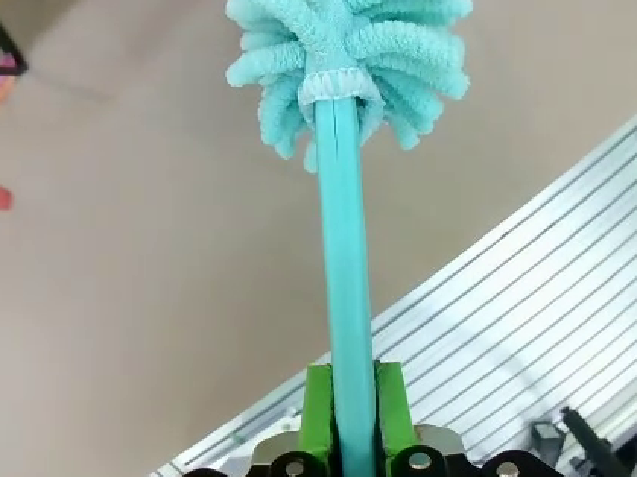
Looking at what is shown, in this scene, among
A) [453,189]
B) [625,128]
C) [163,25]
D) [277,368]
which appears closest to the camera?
[163,25]

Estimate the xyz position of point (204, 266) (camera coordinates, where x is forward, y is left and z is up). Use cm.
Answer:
(50.8, 10.6, -2.6)

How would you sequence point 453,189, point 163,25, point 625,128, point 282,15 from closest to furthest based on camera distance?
point 282,15 → point 163,25 → point 453,189 → point 625,128

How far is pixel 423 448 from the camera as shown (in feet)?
0.346

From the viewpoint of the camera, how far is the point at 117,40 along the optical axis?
451 millimetres

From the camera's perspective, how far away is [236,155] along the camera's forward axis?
483mm

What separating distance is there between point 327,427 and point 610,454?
1.789 ft

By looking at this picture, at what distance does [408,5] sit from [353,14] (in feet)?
0.042

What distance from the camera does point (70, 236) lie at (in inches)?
19.47

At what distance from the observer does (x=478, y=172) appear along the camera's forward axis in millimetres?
496

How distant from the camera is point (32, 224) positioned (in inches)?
19.27

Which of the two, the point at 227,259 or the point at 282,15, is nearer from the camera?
the point at 282,15

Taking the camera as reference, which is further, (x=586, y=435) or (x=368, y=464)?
(x=586, y=435)

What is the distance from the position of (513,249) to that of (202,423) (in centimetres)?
42.5

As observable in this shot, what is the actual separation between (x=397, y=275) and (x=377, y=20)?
415 millimetres

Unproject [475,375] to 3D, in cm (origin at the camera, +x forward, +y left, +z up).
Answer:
(71.1, -21.1, -18.6)

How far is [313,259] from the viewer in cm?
51.0

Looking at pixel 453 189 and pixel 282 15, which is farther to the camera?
pixel 453 189

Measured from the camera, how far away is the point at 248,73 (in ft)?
0.401

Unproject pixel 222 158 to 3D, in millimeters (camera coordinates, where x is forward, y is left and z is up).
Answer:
(484, 85, 71)

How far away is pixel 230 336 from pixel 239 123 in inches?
8.01

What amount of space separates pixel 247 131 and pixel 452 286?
342 millimetres

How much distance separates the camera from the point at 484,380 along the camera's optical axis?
71.4 cm
